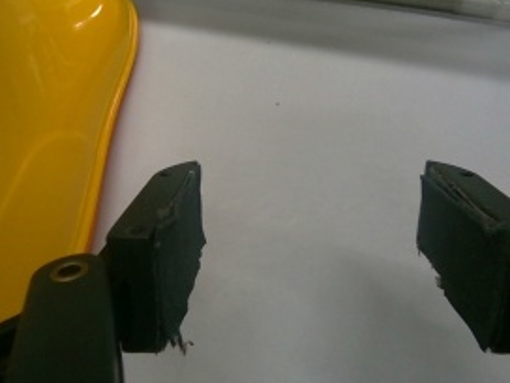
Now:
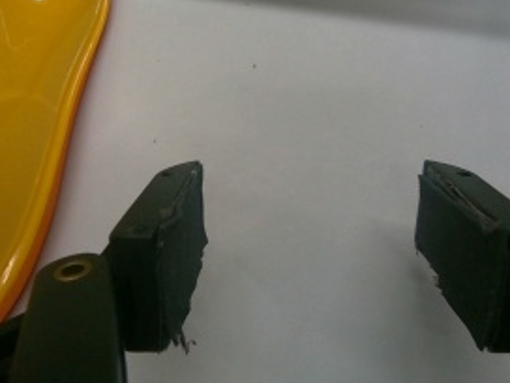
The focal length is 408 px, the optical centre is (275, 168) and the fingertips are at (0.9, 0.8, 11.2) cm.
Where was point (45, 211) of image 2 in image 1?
[88, 241]
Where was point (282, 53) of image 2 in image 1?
[301, 90]
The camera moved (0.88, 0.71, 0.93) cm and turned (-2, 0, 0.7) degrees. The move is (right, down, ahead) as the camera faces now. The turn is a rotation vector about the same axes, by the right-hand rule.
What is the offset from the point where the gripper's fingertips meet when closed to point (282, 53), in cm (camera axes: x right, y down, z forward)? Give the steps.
Same point in image 1: (301, 90)
Lens distortion: small
With the camera's turn undone = (301, 90) rotated by (2, 0, -0.7) degrees = (300, 75)
Parallax in y = 75 − 53 = 22 px
Pixels from centre = 75 − 168 = -93 px
Depth = (focal length × move down − pixels from centre × move ahead) ÷ parallax = (408 × 0.71 − (-93) × 0.93) ÷ 22 = (289.68 − (-86.49)) ÷ 22 = 376.17 ÷ 22 = 17.1 cm
Right of the camera = (x − centre x) × depth ÷ focal length = (282 − 275) × 17.1 ÷ 408 = 0.3 cm
Down from the camera = (y − centre y) × depth ÷ focal length = (53 − 168) × 17.1 ÷ 408 = -4.8 cm
From the fingertips = (right, down, depth) − fingertips = (0.3, -4.8, 17.1) − (0.9, 0.8, 11.2) = (-0.6, -5.6, 5.9) cm
Between the fingers? no
